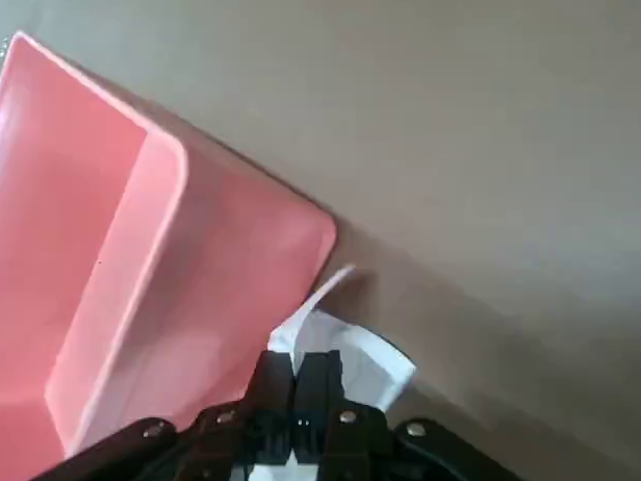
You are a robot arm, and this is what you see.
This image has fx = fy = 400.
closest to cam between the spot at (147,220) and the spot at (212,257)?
the spot at (212,257)
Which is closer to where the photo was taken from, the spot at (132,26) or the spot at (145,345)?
the spot at (145,345)
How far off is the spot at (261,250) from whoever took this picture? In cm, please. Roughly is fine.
17cm
